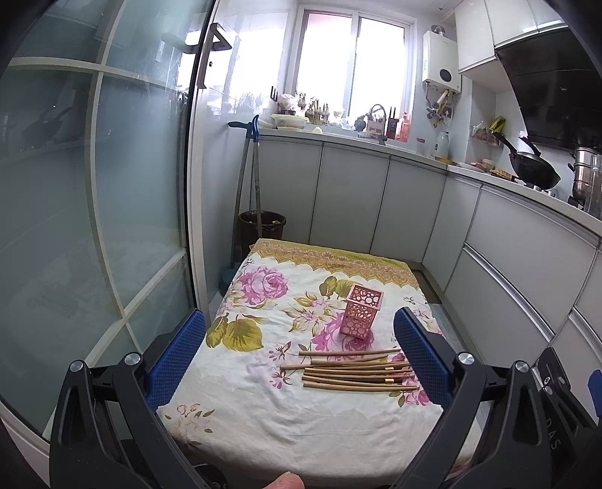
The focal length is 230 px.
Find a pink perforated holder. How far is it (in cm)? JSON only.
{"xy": [362, 321], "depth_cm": 48.2}
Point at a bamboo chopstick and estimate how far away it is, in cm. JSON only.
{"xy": [306, 384], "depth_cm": 37.1}
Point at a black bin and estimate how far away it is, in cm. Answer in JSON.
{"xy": [268, 226], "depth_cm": 114.0}
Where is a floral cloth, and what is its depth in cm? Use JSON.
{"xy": [283, 304], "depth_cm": 58.6}
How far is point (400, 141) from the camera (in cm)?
164.5
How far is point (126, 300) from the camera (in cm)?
29.1
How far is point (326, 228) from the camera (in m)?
1.433
